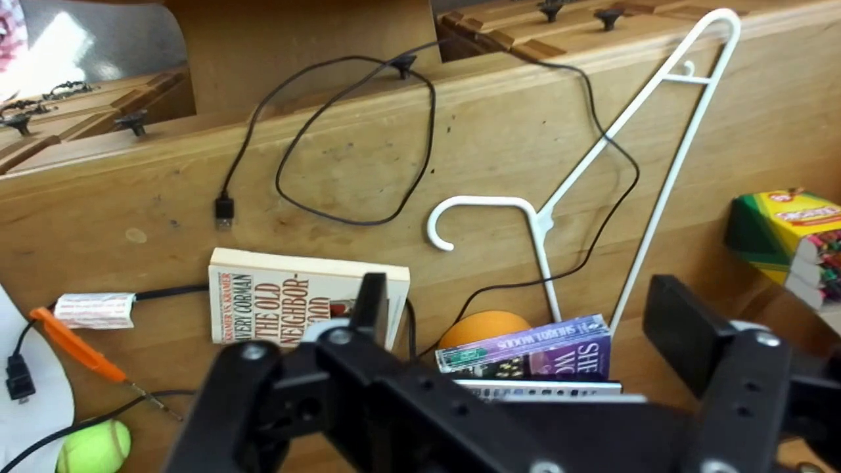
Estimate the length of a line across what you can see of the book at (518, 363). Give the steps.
Physical span ≈ 14.3 cm
Edge pixels: (467, 375), (610, 344)
Span in the image = √((610 - 467)² + (375 - 344)²) = 146 px
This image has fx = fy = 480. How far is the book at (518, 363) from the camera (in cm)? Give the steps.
Distance = focal length × physical span / span in the image = 480 × 14.3 / 146 = 47.0 cm
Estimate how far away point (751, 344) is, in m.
0.113
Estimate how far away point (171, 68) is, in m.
1.013
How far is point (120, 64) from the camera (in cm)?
102.2
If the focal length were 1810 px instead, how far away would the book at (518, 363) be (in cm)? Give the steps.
Distance = focal length × physical span / span in the image = 1810 × 14.3 / 146 = 177.3 cm
